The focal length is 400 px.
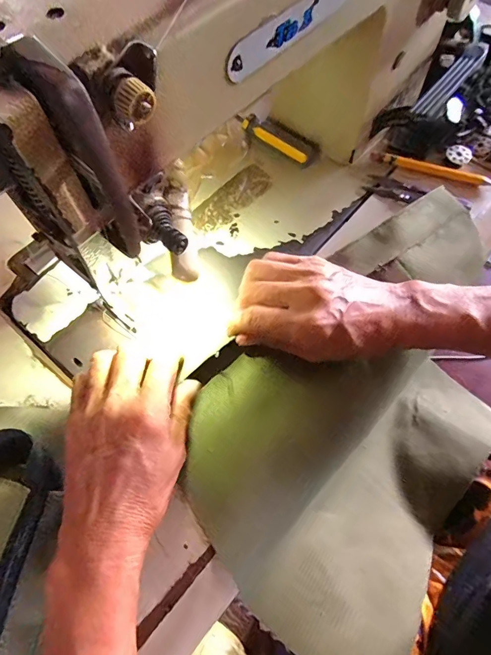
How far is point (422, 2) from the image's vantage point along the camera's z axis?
1.081ft

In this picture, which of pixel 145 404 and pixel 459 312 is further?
pixel 459 312

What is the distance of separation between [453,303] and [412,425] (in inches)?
8.68

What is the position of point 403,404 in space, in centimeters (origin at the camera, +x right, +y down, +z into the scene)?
(19.0, 9.3, 47.9)

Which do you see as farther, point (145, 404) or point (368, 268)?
point (368, 268)

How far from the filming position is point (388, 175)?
408 millimetres

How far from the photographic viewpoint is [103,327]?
343 mm

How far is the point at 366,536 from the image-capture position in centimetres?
39.6

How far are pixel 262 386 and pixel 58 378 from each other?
0.545 ft

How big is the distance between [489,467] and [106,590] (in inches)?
16.07

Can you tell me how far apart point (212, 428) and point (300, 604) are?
186mm

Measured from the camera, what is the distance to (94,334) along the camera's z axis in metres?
0.34

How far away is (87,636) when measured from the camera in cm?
20.6

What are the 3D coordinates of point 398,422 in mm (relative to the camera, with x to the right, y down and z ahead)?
(181, 112, 472)

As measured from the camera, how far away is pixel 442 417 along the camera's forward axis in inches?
18.51

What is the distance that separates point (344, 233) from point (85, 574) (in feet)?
1.08

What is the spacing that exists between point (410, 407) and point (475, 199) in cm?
23.8

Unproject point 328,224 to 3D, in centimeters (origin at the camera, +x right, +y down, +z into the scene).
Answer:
(8.1, -10.1, 38.9)

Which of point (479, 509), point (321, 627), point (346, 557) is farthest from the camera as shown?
point (479, 509)

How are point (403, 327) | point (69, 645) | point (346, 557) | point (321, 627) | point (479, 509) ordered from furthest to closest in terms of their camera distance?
1. point (479, 509)
2. point (346, 557)
3. point (321, 627)
4. point (403, 327)
5. point (69, 645)

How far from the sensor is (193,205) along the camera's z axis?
1.304 ft

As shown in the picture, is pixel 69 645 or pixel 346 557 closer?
pixel 69 645

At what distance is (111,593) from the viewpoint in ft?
0.70
